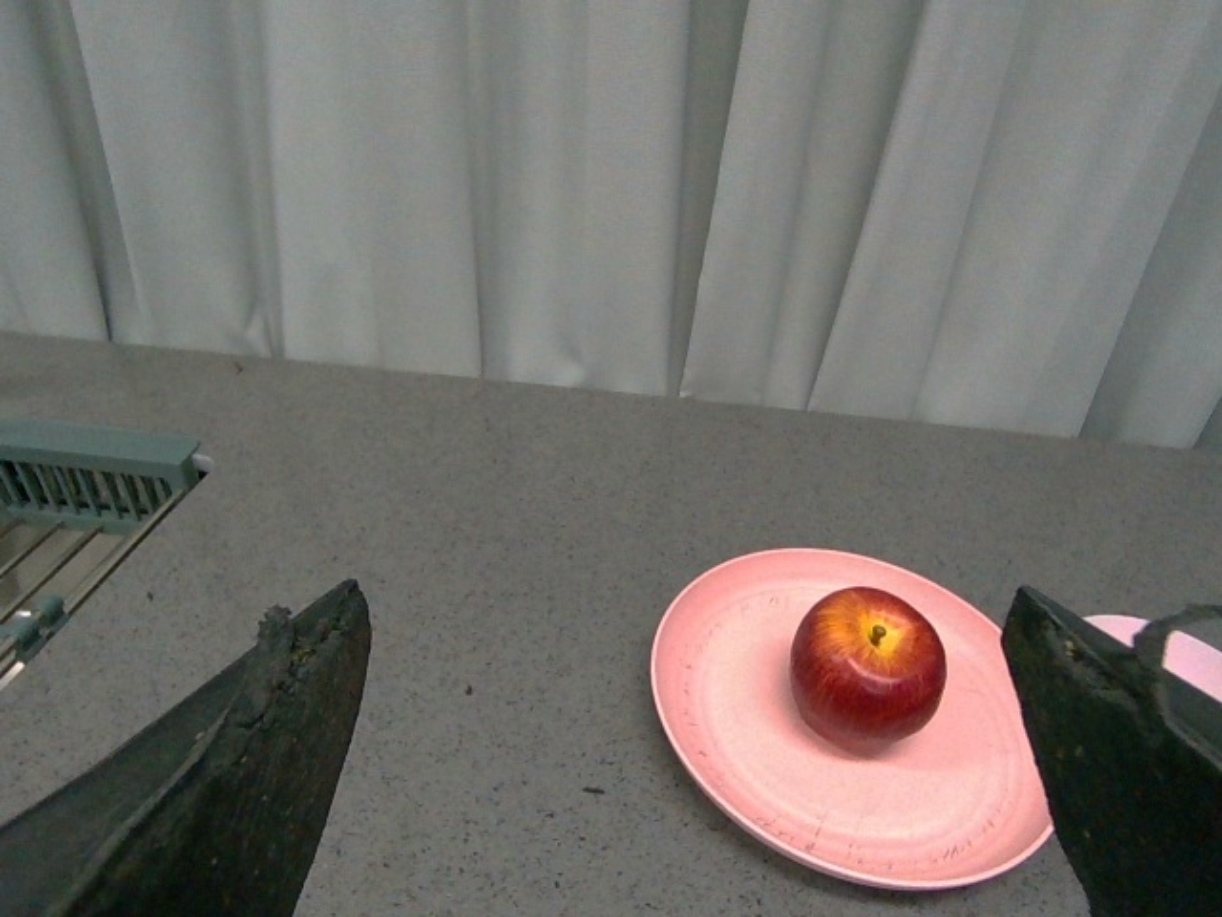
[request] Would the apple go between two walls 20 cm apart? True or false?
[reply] true
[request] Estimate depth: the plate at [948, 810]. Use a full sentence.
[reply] The photo places the plate at [948, 810] at a depth of 38.4 cm.
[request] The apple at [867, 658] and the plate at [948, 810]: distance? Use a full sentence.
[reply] The apple at [867, 658] and the plate at [948, 810] are 8.8 cm apart.
